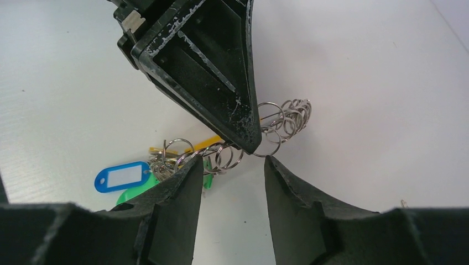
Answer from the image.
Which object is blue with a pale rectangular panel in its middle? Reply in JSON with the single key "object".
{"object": "key tag"}

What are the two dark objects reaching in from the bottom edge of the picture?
Gripper fingers

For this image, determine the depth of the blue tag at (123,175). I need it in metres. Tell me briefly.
Approximately 0.210 m.

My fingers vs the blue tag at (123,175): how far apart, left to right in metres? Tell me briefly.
Looks like 0.098 m left.

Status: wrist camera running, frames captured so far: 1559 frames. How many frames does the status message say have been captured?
The status message says 1559 frames have been captured.

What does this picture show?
A black gripper-like device is held over a bunch of metal rings with colourful tags on a pale surface, with two dark gripper fingers at the bottom edge.

